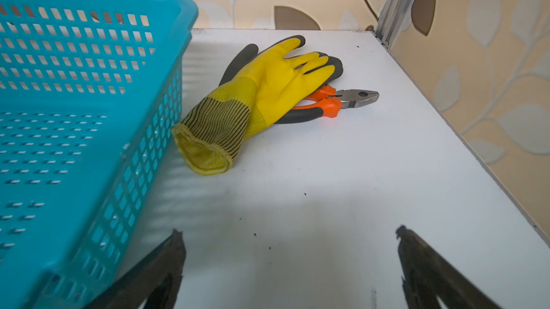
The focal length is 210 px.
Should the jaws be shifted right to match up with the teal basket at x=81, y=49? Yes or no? No.
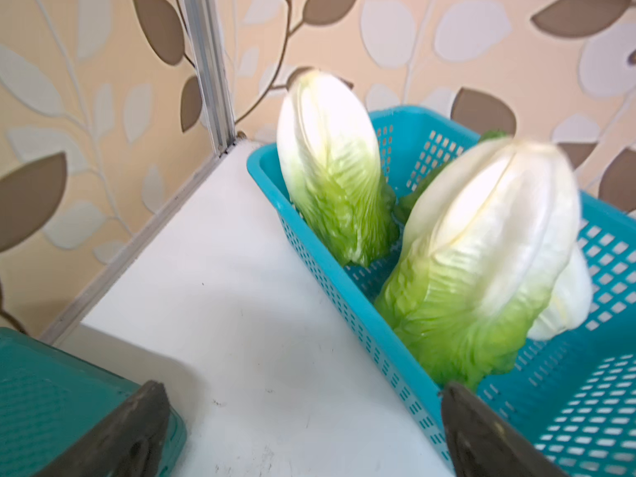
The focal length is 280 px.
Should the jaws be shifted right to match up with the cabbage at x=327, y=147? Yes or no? Yes.
